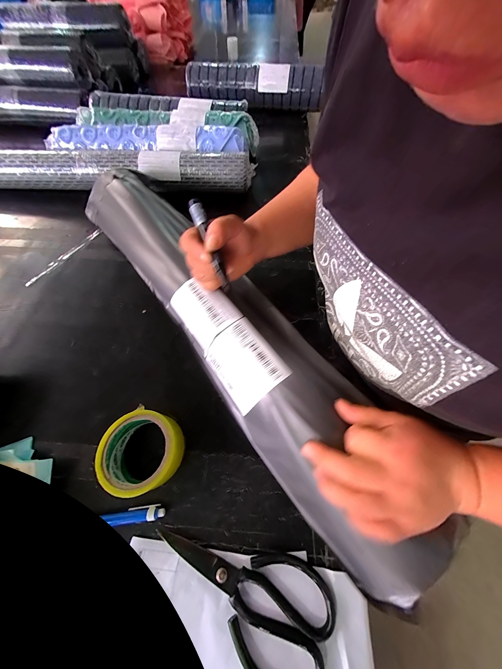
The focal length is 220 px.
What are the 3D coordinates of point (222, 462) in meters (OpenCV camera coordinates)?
(-0.040, 0.178, 0.307)

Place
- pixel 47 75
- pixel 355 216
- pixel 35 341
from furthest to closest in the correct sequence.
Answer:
pixel 47 75 > pixel 35 341 > pixel 355 216

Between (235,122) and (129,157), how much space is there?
293mm

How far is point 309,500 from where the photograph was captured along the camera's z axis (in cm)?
24.0

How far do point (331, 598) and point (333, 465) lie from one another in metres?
0.185

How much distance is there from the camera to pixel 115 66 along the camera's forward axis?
0.826 metres

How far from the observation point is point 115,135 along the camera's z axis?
0.558m

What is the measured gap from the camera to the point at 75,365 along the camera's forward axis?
1.244 feet

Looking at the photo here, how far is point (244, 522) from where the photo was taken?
0.280 metres

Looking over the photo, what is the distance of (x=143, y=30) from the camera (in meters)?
0.999

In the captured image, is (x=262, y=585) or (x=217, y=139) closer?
(x=262, y=585)

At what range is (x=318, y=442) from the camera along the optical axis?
0.229 metres

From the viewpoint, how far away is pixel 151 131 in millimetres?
556

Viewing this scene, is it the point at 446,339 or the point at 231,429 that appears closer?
the point at 446,339

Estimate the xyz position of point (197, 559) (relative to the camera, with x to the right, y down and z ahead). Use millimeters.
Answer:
(-64, 270, 264)

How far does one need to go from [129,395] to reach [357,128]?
42.3 centimetres

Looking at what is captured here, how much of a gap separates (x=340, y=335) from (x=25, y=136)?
4.049 feet

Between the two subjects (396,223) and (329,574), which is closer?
(396,223)

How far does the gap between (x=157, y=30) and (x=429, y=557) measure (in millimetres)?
1822

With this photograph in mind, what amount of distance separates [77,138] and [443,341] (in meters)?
0.871

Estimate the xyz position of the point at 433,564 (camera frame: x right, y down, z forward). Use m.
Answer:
(0.158, 0.200, 0.192)

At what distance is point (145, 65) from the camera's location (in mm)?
960

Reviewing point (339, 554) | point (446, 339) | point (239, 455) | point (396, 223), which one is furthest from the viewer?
point (239, 455)
